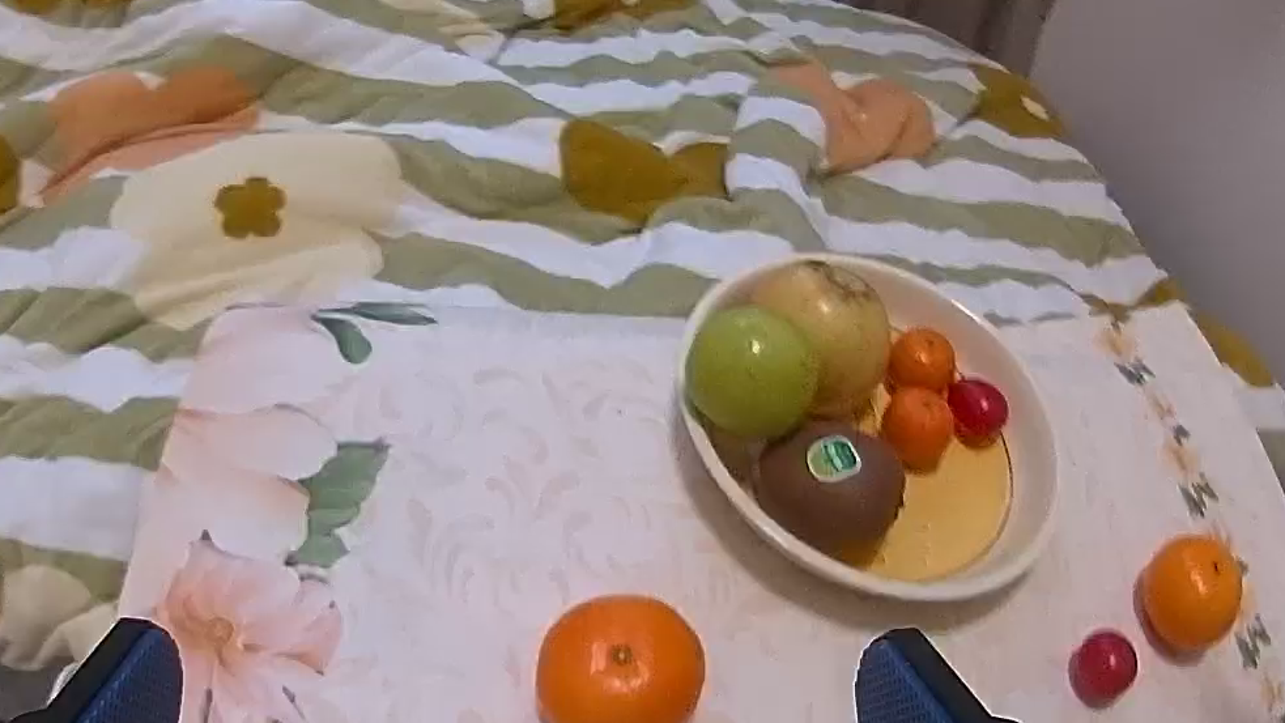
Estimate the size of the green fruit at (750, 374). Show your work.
Real size ≈ 5.2 cm
Edges: (731, 433), (771, 312)
Apparent size = √((771 − 731)² + (433 − 312)²) = 127 px
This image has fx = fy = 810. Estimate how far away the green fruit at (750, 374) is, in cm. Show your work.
Distance from the camera = focal length × real size ÷ apparent size = 810 × 5.2 ÷ 127 = 33.2 cm
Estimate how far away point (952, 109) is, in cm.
94.8
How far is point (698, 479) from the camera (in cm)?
35.6
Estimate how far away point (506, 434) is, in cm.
36.7
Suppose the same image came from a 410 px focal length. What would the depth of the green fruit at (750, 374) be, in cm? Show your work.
Distance from the camera = focal length × real size ÷ apparent size = 410 × 5.2 ÷ 127 = 16.8 cm
